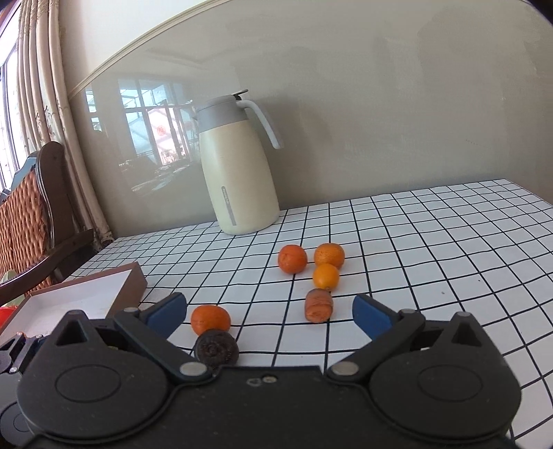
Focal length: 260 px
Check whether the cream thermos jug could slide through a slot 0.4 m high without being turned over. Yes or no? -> Yes.
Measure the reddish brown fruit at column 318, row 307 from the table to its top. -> About 0.027 m.
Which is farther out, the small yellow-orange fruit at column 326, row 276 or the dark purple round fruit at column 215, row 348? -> The small yellow-orange fruit.
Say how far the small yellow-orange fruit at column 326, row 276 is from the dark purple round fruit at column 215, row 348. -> About 0.140 m.
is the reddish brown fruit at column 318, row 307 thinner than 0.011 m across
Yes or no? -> No.
